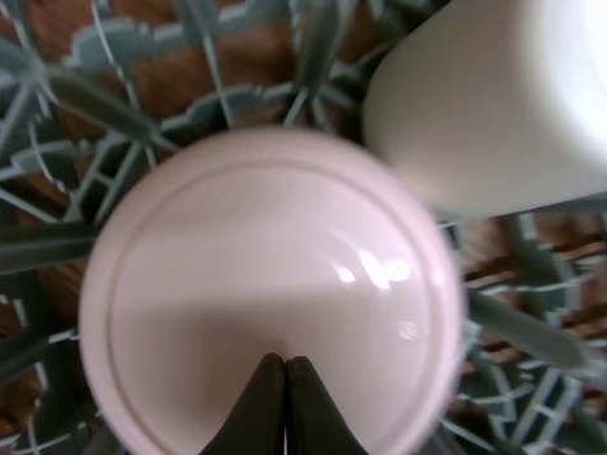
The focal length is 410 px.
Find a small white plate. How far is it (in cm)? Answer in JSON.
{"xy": [273, 252], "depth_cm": 9.8}
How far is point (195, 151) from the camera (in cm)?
9.8
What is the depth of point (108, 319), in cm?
9.8
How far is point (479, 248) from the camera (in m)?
0.19
